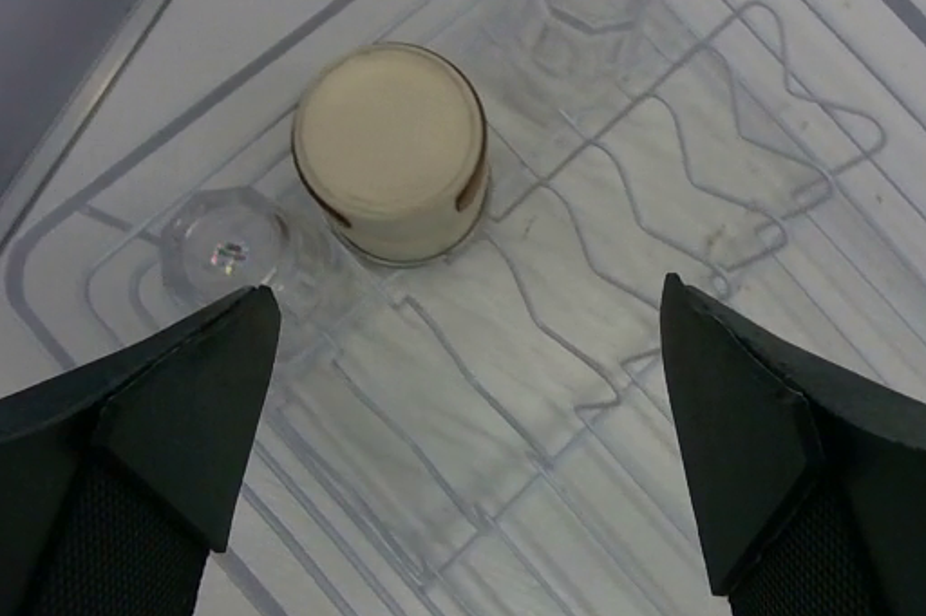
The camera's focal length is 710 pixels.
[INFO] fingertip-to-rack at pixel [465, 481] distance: 0.202 meters
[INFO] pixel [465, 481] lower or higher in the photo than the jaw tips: lower
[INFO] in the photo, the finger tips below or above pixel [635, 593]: above
